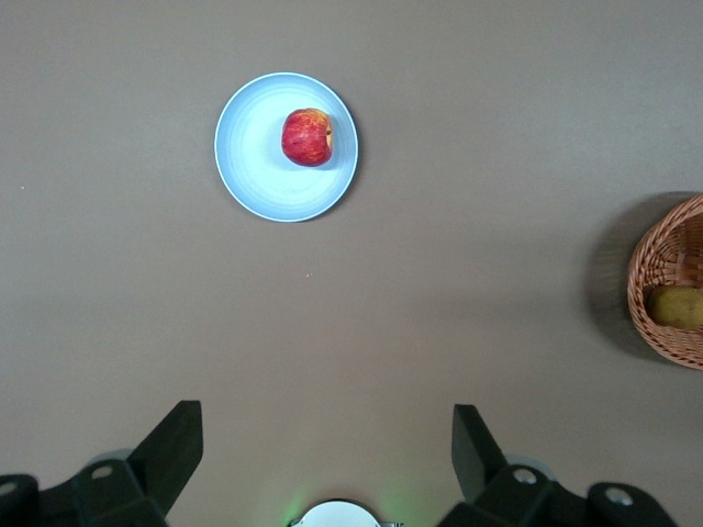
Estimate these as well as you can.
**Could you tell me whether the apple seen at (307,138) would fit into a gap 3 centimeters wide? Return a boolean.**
False

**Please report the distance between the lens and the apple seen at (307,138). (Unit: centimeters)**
The depth is 53.0 centimeters.

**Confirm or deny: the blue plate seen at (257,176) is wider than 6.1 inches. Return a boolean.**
True

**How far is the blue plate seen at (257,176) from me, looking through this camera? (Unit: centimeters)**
60.9 centimeters or so.

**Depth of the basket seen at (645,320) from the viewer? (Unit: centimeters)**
56.4 centimeters.

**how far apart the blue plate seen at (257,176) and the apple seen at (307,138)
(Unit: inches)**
Approximately 4.6 inches.

